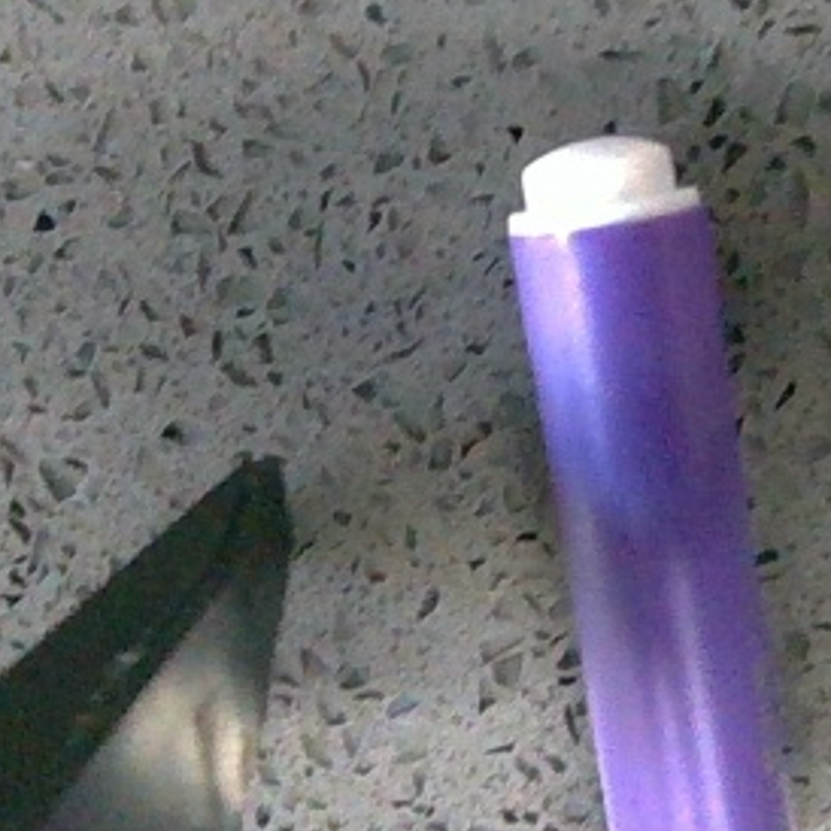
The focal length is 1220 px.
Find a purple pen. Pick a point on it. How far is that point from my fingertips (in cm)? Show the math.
Where the fingertips would meet: at (652, 512), depth: about 10.2 cm
Purple pen: at (611, 238), depth: about 9.0 cm
Forward = object depth - fingertip depth = 9.0 - 10.2 = -1.2 cm
Right of the fingertips: about -0.4 cm
Down from the fingertips: about -2.3 cm
Distance = sqrt(forward^2 + right^2 + down^2) = sqrt((-1.2)^2 + (-0.4)^2 + (-2.3)^2) = 2.6 cm
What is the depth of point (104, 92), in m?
0.101
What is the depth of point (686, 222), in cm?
9.2
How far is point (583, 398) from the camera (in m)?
0.092
